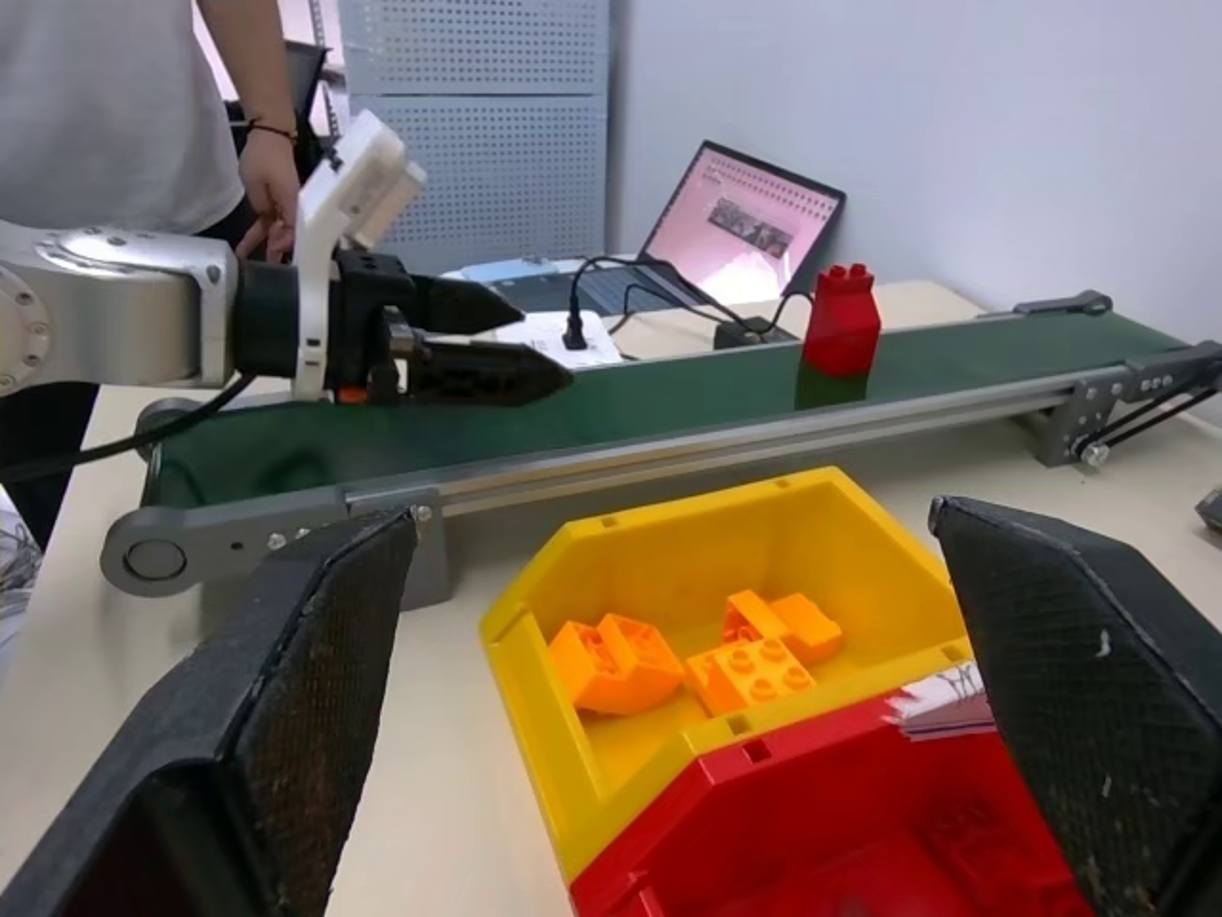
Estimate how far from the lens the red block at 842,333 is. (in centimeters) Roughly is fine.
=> Depth: 45 cm.
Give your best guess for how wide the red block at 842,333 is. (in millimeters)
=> roughly 41 mm
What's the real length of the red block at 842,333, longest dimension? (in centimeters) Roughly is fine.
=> I'd guess 7 cm.
